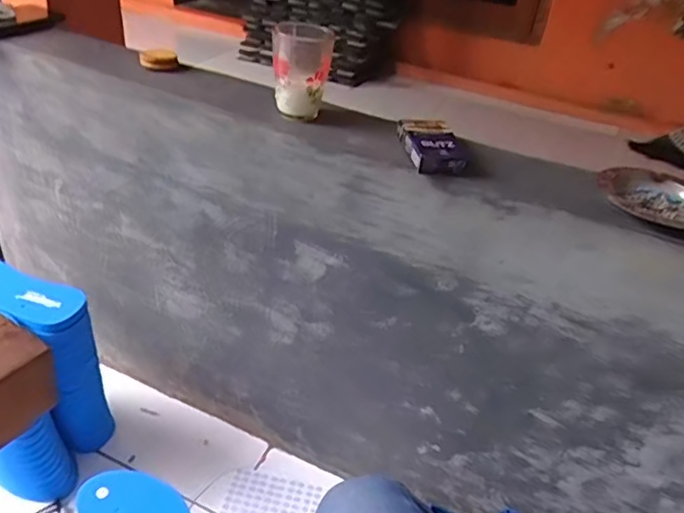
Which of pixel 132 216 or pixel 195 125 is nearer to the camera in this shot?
pixel 195 125

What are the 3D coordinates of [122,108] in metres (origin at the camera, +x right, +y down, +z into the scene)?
(-0.273, -0.184, 0.716)

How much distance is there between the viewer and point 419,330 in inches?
26.49

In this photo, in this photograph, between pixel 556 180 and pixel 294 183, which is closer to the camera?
pixel 556 180

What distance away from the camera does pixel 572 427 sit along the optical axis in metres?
0.642

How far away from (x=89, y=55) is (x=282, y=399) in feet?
1.727

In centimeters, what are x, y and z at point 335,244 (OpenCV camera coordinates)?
(-0.7, -1.4, 66.8)

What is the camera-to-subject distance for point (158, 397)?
0.948 metres

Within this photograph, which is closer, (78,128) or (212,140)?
(212,140)

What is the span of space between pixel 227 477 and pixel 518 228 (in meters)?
0.571

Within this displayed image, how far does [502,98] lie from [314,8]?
0.710m

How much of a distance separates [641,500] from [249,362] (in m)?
0.522

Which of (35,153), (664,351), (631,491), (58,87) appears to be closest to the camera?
(664,351)

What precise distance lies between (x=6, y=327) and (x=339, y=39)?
1.866 m

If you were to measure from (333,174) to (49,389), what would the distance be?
390mm

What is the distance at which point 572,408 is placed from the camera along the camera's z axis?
0.630 meters

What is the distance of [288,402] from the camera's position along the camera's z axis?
0.838m

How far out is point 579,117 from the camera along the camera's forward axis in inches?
76.42

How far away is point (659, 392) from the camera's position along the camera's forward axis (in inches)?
22.63

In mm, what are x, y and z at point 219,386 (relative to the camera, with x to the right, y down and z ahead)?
(-192, 204, 900)

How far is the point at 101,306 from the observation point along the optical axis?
93.1cm

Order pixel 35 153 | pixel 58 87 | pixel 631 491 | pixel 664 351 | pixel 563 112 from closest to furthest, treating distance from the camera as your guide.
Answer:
pixel 664 351
pixel 631 491
pixel 58 87
pixel 35 153
pixel 563 112

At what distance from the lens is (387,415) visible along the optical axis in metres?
0.761
